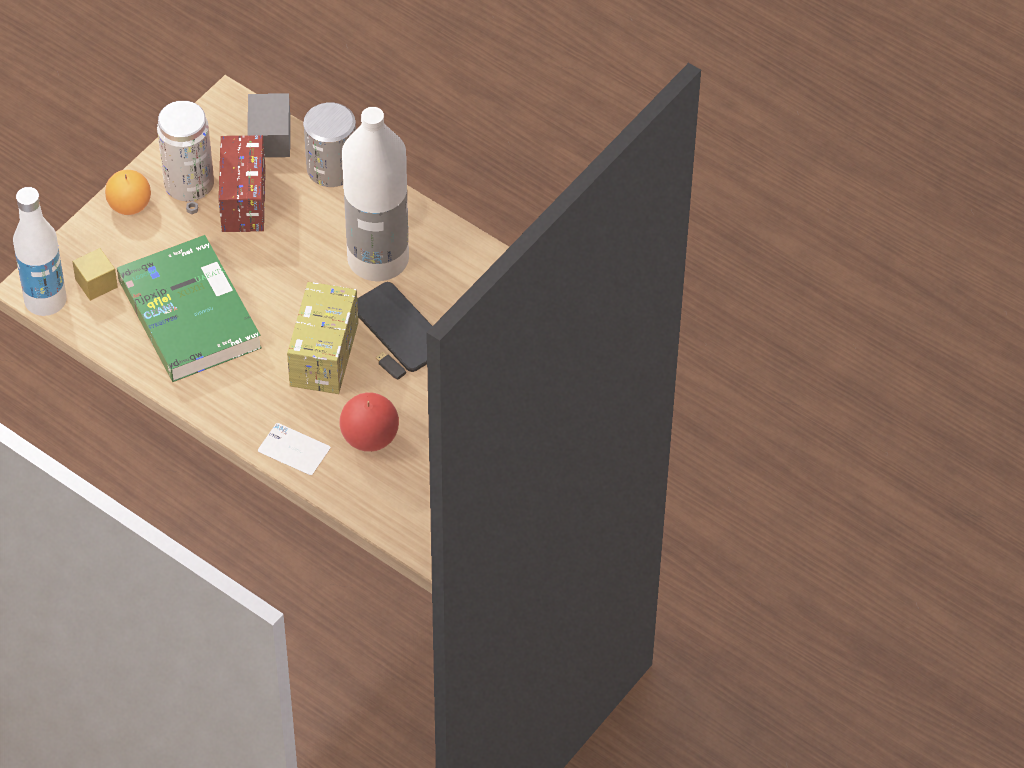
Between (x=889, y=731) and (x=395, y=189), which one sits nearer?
(x=395, y=189)

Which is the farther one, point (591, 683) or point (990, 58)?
point (990, 58)

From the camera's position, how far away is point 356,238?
15.295 feet

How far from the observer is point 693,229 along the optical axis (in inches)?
232.54

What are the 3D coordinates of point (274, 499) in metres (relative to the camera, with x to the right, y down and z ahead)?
(-0.397, 0.193, 5.564)

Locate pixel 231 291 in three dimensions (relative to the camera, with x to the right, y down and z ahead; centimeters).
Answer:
(-39.4, -13.0, 467.5)

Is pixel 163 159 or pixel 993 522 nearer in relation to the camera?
pixel 163 159

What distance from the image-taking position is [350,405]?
451.7 cm

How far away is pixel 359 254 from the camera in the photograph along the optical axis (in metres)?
4.687

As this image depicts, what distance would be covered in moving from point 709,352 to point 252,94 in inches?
47.29

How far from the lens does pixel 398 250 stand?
468.8 cm

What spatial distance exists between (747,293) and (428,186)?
609mm

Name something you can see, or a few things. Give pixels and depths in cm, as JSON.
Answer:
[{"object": "block", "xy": [270, 122], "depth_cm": 483.0}, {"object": "bottle", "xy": [375, 199], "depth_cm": 457.6}]

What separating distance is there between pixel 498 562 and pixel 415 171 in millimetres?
1592

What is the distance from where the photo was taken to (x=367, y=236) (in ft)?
15.239

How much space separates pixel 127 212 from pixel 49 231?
0.697 feet

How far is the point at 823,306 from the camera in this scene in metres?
5.809

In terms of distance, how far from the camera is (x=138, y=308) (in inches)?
183.35
